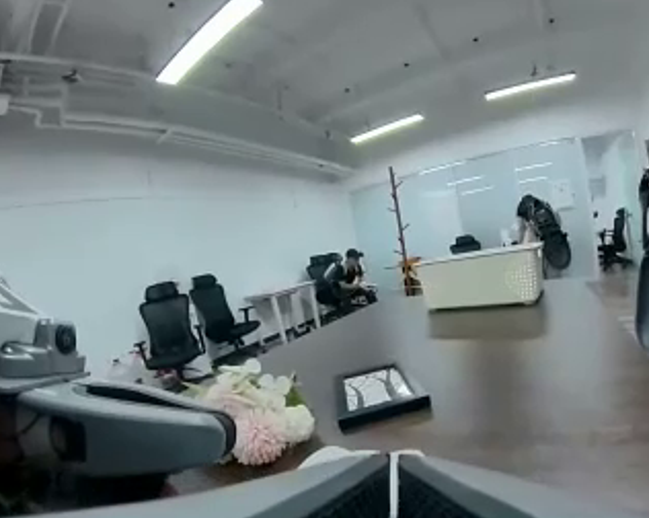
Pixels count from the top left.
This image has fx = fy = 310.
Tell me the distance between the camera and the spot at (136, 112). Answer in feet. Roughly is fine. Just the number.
11
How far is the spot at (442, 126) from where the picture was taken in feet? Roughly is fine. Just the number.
17
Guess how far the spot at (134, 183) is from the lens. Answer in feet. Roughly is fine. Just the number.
11
